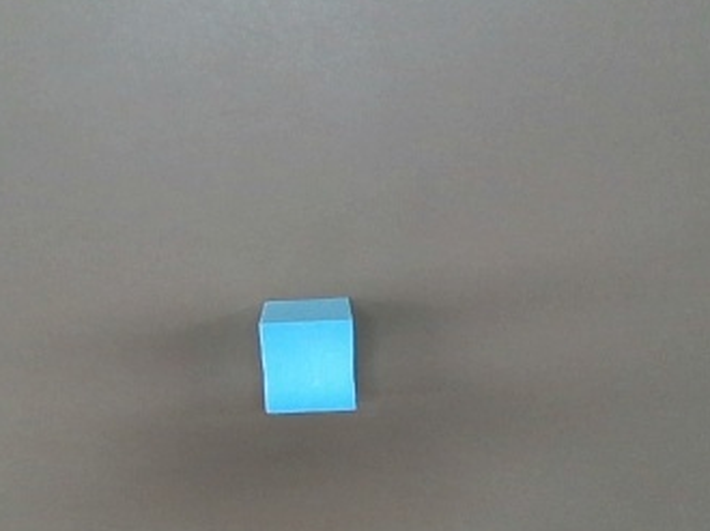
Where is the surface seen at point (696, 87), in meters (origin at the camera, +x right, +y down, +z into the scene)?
(0.222, -0.117, 0.565)

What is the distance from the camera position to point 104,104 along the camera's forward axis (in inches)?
21.59

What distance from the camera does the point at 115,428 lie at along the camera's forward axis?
1.948ft

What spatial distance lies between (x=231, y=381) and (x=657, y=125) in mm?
338

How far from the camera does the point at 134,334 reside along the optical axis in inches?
22.86

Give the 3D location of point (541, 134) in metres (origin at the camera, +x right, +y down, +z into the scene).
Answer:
(0.122, -0.087, 0.567)

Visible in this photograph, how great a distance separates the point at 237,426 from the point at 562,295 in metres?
0.248

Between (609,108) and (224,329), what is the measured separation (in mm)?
300

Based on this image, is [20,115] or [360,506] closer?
[20,115]

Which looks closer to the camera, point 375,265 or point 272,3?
point 272,3

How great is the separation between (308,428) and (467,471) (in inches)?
4.76

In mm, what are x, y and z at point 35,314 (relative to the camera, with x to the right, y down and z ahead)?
(-226, 35, 574)

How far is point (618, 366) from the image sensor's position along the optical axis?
0.601 metres

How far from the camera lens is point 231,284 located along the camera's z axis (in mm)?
577

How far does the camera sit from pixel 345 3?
543 mm

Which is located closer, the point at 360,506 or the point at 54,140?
the point at 54,140

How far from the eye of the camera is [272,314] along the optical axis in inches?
21.43

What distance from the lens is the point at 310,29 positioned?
21.47 inches

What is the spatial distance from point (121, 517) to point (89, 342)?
13.7cm

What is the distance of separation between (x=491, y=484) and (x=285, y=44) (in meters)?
0.345

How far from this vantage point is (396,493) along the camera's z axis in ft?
2.012
